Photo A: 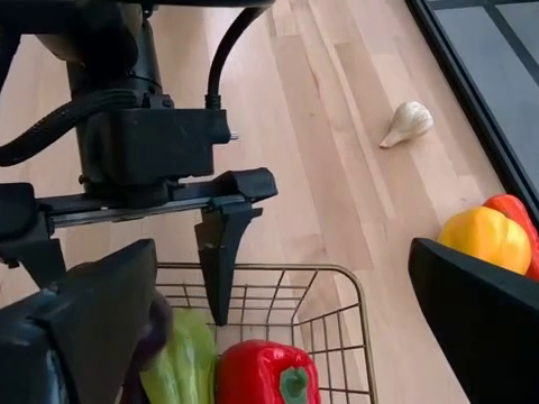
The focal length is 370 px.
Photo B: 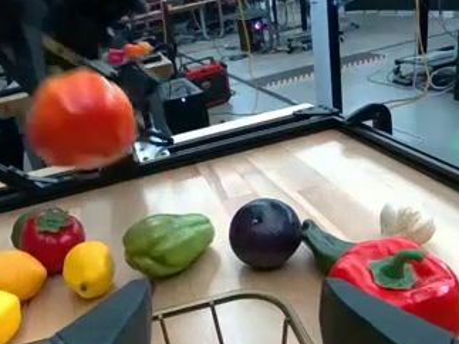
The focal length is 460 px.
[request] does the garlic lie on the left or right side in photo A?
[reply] Right
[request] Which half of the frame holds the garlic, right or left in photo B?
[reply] Right
